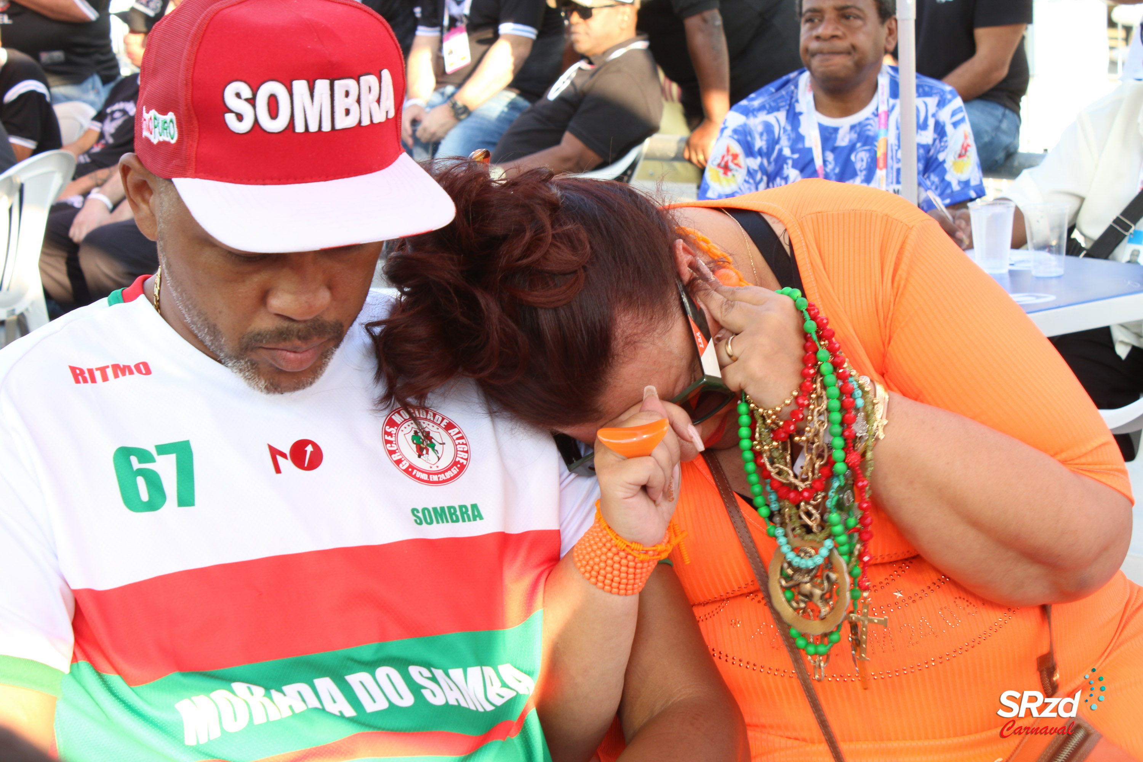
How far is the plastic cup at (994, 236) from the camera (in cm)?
296.7
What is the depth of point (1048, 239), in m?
3.094
